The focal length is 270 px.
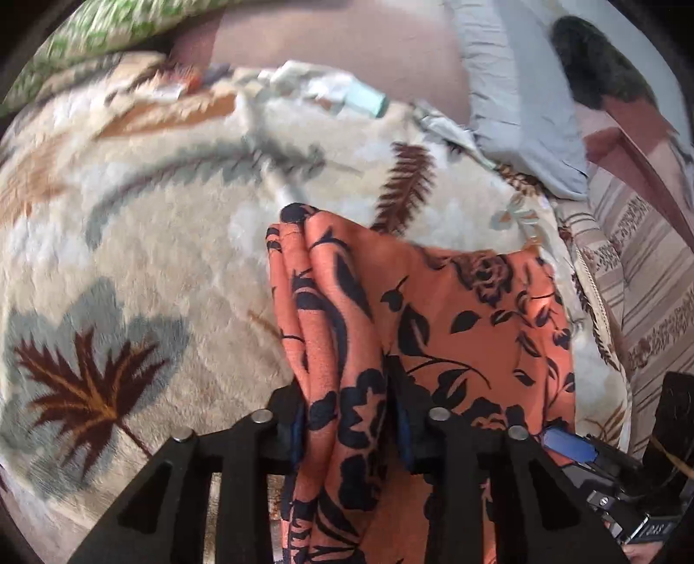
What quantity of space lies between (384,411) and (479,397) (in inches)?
2.35

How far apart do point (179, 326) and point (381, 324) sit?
4.07 inches

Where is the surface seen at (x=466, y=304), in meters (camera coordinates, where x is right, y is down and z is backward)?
(0.070, 0.003, -0.144)

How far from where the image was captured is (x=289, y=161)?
203 millimetres

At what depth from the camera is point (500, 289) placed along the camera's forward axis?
0.165 meters

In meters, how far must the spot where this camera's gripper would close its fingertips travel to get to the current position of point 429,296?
0.057

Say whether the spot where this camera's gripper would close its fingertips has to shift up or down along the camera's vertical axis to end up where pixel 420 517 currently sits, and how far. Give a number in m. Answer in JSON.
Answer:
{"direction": "down", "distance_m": 0.048}

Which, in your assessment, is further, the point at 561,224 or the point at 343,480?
the point at 561,224

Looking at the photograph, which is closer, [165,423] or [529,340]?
[165,423]

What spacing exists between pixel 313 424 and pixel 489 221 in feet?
1.052

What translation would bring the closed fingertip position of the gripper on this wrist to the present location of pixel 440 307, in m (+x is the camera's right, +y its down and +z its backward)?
(0.050, -0.030, -0.004)

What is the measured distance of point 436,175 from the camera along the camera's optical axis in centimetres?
28.4

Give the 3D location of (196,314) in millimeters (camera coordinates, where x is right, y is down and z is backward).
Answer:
(-81, 9, -127)

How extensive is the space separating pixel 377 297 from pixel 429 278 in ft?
0.142

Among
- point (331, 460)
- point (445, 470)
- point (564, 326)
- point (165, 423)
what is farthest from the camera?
point (564, 326)

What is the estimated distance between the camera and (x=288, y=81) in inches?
10.01

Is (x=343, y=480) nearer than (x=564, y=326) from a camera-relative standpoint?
Yes

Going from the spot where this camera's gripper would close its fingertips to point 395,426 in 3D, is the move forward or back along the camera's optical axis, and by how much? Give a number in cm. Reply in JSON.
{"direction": "back", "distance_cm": 4.9}

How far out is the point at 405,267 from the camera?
0.425 feet

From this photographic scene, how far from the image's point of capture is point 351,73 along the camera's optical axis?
301mm

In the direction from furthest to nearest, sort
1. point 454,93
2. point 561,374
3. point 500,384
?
point 454,93 > point 561,374 > point 500,384

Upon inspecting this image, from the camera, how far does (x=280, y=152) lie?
8.03 inches

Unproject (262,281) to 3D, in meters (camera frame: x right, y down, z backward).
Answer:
(-0.049, -0.010, -0.150)

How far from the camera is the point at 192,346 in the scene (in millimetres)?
119

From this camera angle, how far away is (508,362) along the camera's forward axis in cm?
12.9

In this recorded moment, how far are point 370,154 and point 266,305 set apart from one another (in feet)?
0.667

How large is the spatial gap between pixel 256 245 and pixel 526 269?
20.8cm
